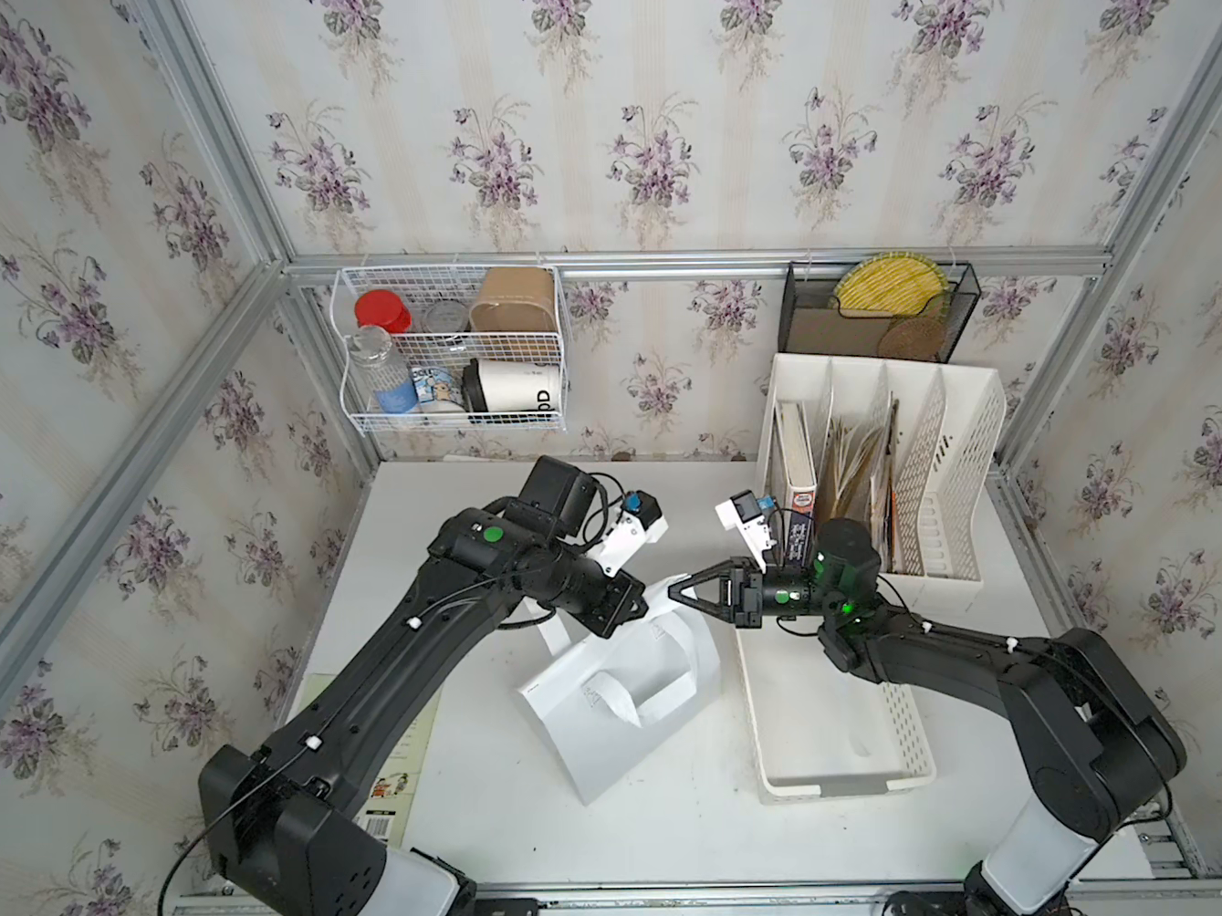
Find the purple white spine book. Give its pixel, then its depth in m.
(795, 441), 0.908 m
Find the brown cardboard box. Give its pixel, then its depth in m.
(509, 299), 0.888 m
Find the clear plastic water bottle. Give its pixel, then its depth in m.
(386, 374), 0.932 m
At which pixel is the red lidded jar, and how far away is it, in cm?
(377, 307), 93.2 cm
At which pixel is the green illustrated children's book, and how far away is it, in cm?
(393, 780), 85.6 cm
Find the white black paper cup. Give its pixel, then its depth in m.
(486, 386), 0.928 m
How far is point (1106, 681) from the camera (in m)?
0.50
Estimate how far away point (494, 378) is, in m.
0.95
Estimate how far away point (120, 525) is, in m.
0.65
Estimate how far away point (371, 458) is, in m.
1.23
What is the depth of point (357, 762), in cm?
49.4
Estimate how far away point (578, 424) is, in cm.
121.7
